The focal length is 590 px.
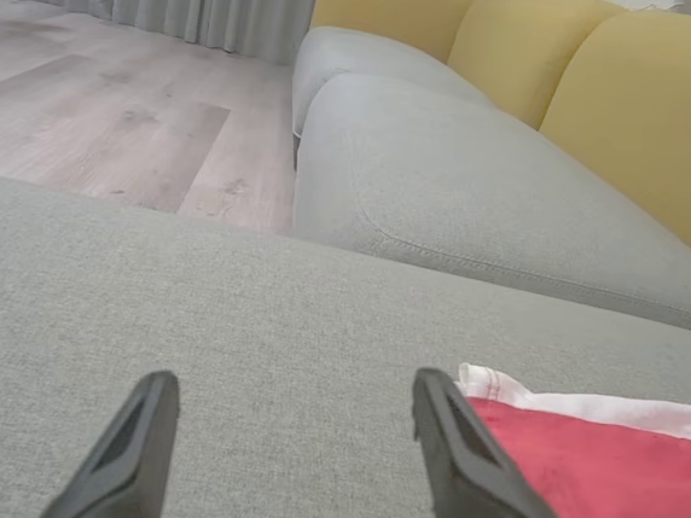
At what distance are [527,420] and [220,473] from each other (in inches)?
5.85

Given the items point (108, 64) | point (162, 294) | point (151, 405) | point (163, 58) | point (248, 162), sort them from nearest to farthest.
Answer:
point (151, 405)
point (162, 294)
point (248, 162)
point (108, 64)
point (163, 58)

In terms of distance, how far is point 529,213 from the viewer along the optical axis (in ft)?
2.54

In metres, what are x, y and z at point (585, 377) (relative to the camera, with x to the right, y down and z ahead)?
(0.149, 0.074, 0.375)

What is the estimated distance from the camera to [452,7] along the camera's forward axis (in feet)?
8.95

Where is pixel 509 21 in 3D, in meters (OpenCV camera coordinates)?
(0.542, -0.792, 2.149)

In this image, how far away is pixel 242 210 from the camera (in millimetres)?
1478

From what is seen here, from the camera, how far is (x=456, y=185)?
801 millimetres

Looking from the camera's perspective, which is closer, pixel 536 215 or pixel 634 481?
pixel 634 481

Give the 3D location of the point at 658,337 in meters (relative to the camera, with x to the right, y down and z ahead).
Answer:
(0.250, 0.064, 0.487)

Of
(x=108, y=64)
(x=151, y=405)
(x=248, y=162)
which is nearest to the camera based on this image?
(x=151, y=405)

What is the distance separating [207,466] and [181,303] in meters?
0.12

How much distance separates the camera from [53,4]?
3445 mm

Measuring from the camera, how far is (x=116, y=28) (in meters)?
3.31

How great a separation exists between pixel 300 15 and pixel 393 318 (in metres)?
3.49

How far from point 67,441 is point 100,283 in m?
0.13

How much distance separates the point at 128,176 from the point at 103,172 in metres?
0.06

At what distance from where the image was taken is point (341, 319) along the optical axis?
359mm

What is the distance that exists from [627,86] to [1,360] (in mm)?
1374

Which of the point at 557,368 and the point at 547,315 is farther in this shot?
the point at 547,315

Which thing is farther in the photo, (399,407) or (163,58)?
(163,58)

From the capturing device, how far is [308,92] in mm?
1777

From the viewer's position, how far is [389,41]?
8.397 ft
